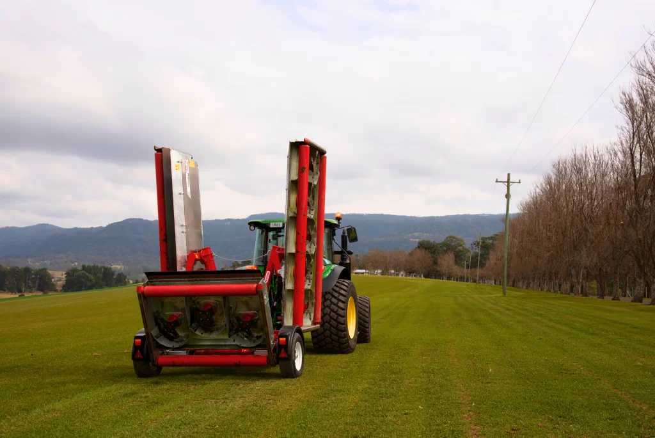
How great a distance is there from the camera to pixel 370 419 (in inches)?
233

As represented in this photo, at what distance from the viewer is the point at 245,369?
922 centimetres

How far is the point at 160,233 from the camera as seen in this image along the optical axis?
8750 millimetres

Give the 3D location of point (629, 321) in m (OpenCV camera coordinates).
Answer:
(11.17, 3.80, 20.25)

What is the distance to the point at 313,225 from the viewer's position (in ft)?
31.7

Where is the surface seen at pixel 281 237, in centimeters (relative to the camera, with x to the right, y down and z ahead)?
(-94, 38, 1129)

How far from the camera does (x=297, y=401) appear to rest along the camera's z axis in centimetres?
671

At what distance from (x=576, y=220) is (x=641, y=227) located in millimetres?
17747

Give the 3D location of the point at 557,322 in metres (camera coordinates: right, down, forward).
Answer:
(8.02, 3.60, 19.11)

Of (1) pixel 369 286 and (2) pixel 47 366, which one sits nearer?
(2) pixel 47 366

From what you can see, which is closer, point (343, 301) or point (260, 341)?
point (260, 341)

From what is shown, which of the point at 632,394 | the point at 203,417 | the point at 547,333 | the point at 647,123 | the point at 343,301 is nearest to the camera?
the point at 203,417

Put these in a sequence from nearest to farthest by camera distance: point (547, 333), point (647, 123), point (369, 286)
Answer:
point (547, 333) < point (647, 123) < point (369, 286)

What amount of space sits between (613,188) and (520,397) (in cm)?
3837

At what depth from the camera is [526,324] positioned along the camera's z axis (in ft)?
59.2

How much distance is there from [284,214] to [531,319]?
14.6 metres

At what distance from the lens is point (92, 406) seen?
6422 mm

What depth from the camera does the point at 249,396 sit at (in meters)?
7.03

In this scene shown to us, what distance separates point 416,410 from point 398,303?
26449mm

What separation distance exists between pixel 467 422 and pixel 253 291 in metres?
3.19

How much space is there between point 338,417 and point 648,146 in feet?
97.6

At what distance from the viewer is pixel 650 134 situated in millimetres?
29172
